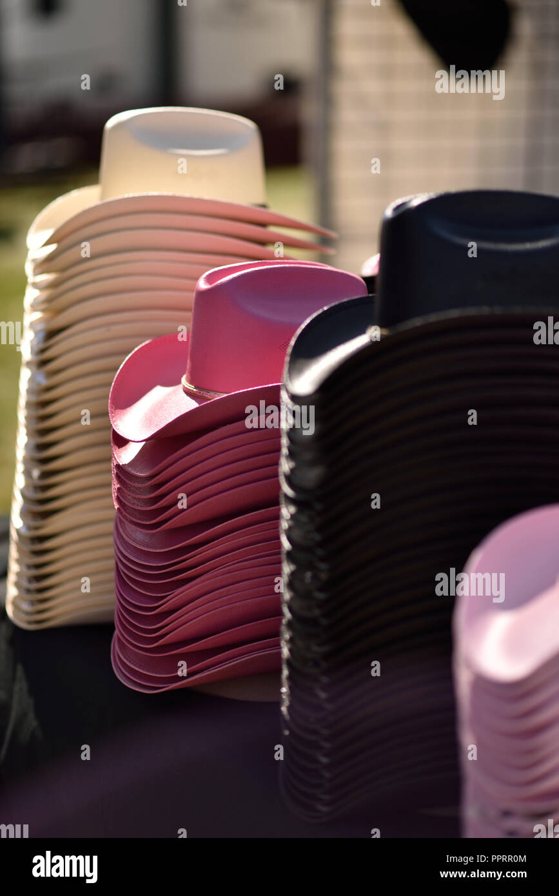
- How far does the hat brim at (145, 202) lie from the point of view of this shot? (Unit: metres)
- About 1.58 metres.
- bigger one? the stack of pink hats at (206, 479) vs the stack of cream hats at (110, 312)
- The stack of cream hats.
